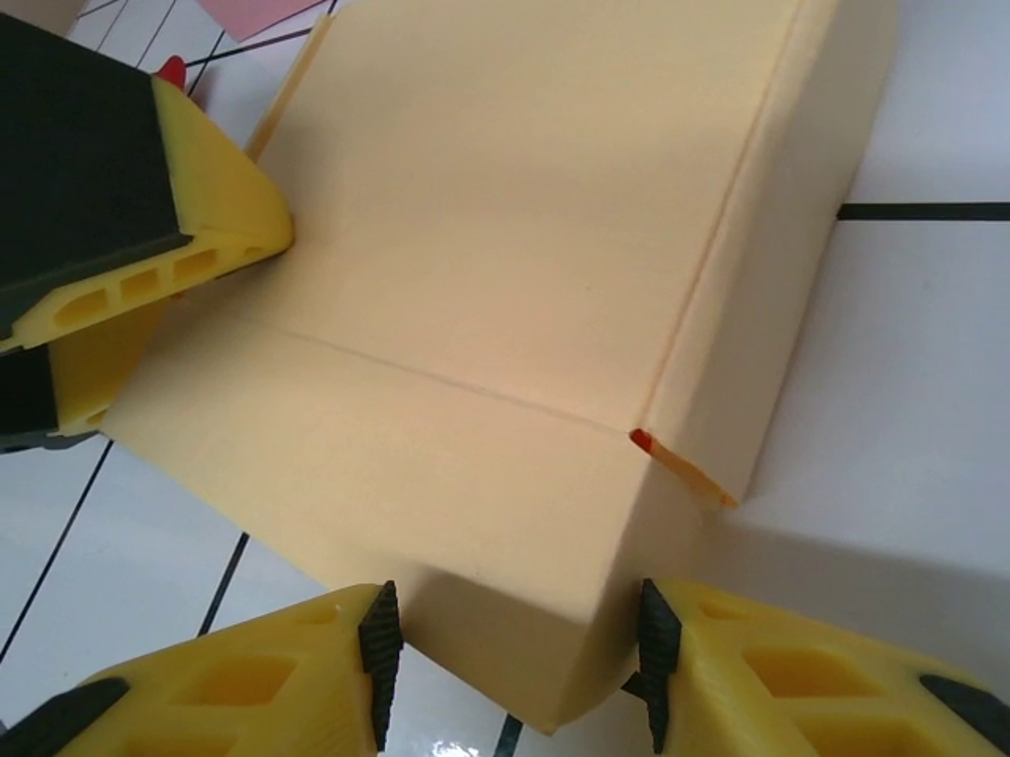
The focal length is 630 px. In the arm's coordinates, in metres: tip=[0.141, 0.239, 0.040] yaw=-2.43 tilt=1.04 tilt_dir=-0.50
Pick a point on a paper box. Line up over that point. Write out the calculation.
Paper box: at (565, 204)
Where the gripper would land: (518, 615)
Gap right in the picture ≈ 0.016 m
Gap up in the picture ≈ 0.065 m
Picture right, in the arm's axes = (cos(yaw), sin(yaw)) = (cos(-2.43), sin(-2.43)) = (-0.757, -0.653)
Picture up, in the arm's axes = (-sin(yaw), cos(yaw)) = (0.653, -0.757)
Move = gap right × picture right + gap up × picture up = 0.016 × (-0.757, -0.653) + 0.065 × (0.653, -0.757) = (0.030, -0.060) m
Goal = tip + move = (0.141, 0.239) + (0.030, -0.060) = (0.171, 0.179) m
Length of the move = √(0.030² + (-0.060)²) = 0.067 m
Lined up before moving (within 0.02 m)? 0.067 ≥ 0.02, so no
